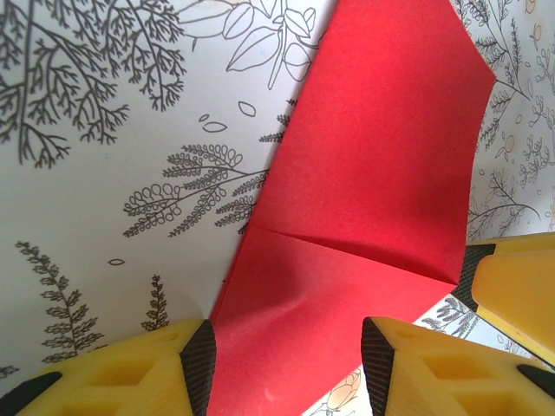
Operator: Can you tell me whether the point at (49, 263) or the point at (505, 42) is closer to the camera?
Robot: the point at (49, 263)
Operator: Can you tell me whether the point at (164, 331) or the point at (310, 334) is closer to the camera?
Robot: the point at (164, 331)
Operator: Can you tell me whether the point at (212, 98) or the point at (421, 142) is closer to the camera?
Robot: the point at (212, 98)
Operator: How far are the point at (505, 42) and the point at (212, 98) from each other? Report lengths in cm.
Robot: 14.5 centimeters
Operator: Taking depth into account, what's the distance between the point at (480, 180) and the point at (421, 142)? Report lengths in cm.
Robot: 5.8 centimeters
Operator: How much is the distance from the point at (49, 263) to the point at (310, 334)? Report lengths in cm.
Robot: 8.0 centimeters
